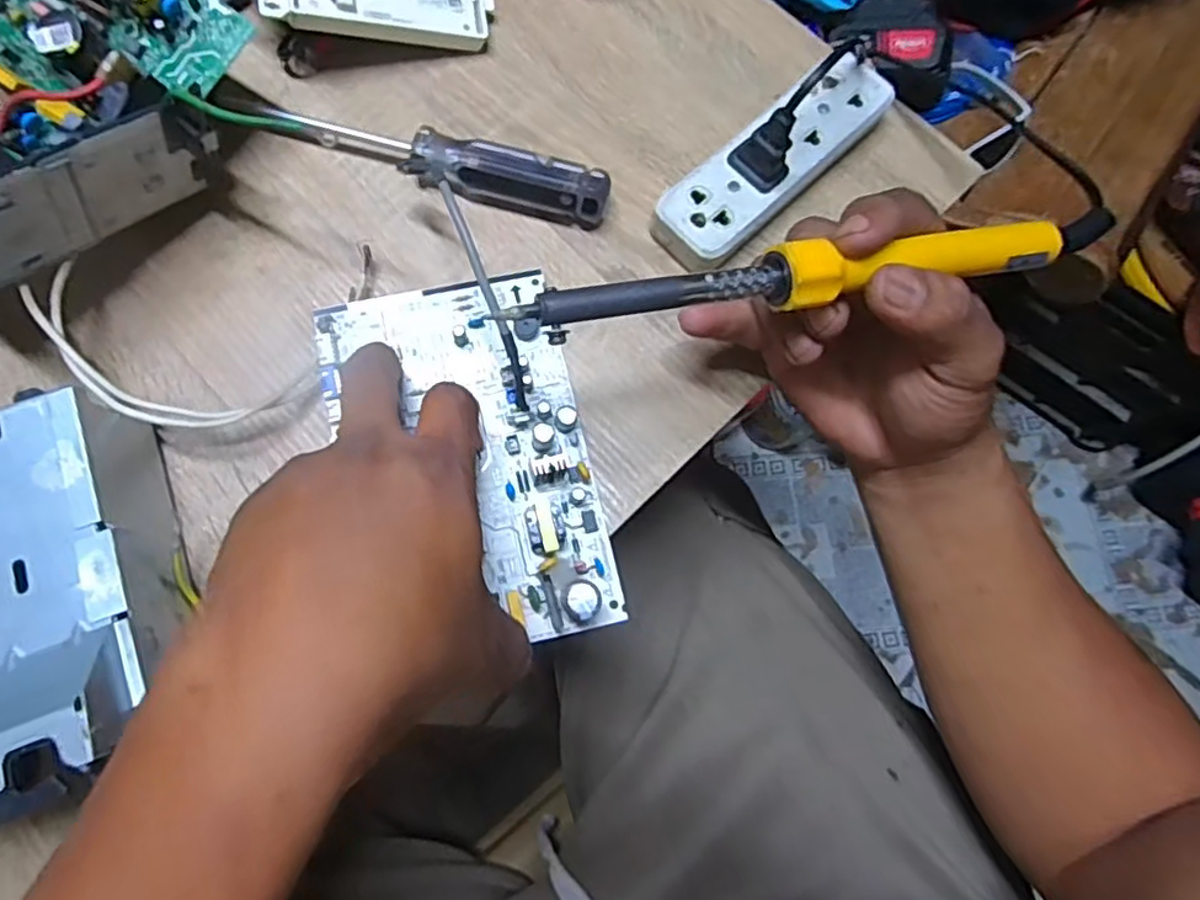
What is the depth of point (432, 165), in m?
0.37
